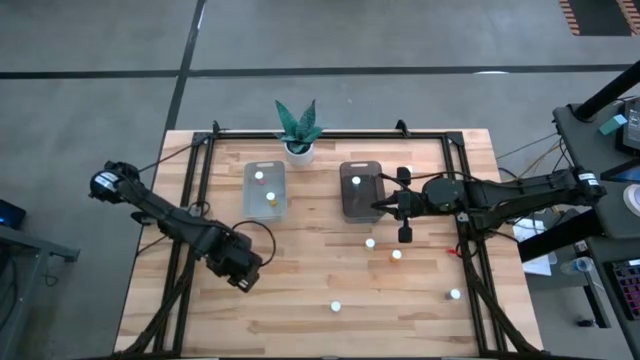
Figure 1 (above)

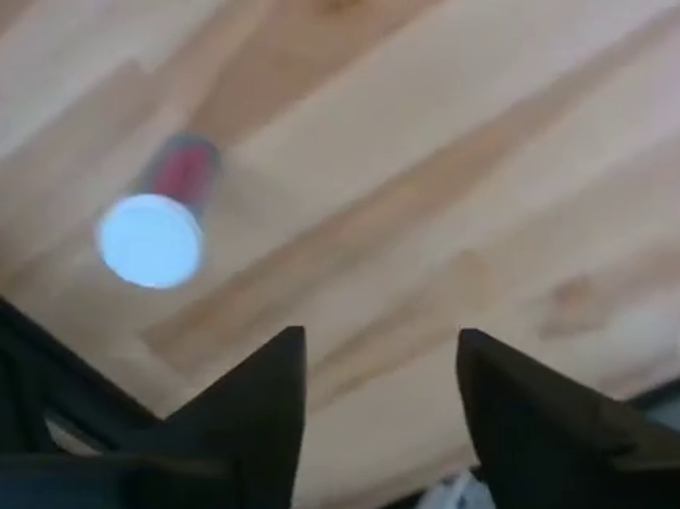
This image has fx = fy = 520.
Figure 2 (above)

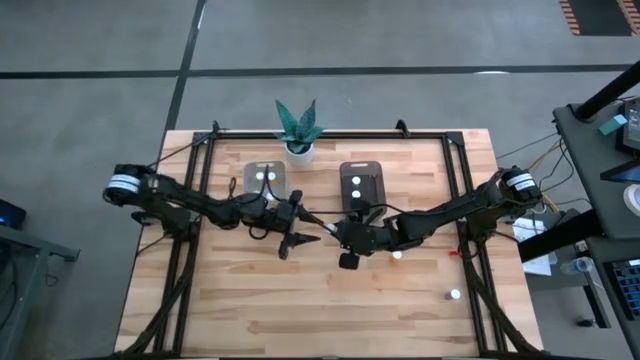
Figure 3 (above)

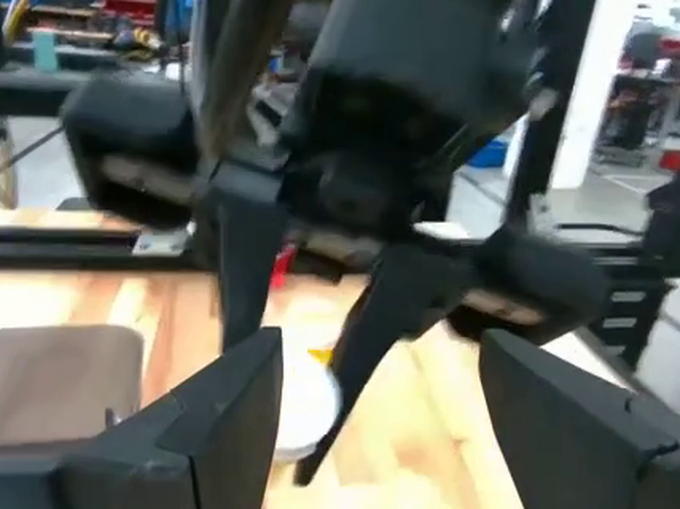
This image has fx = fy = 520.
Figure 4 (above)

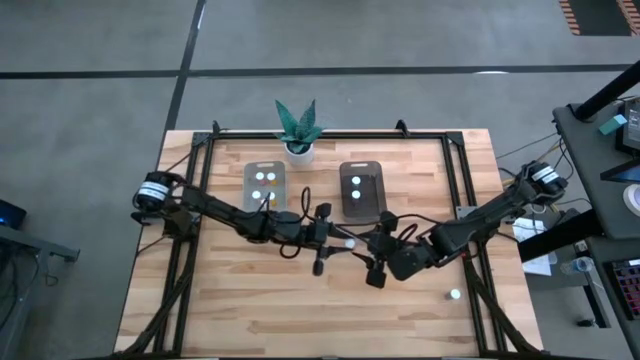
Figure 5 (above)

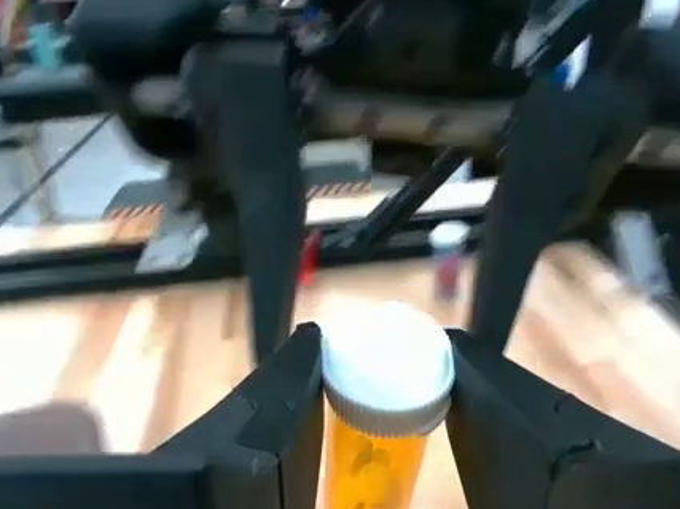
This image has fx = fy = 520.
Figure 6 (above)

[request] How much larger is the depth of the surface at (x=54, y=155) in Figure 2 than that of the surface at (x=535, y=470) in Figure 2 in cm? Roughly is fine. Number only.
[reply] 12
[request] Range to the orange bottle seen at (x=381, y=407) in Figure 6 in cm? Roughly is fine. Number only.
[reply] 9
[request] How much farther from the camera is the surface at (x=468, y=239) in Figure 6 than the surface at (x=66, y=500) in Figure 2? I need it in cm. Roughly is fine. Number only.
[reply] 49
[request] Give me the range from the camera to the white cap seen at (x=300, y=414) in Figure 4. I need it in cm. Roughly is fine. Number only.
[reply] 13
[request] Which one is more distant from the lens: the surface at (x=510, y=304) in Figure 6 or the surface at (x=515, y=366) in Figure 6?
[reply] surface at (x=510, y=304) in Figure 6
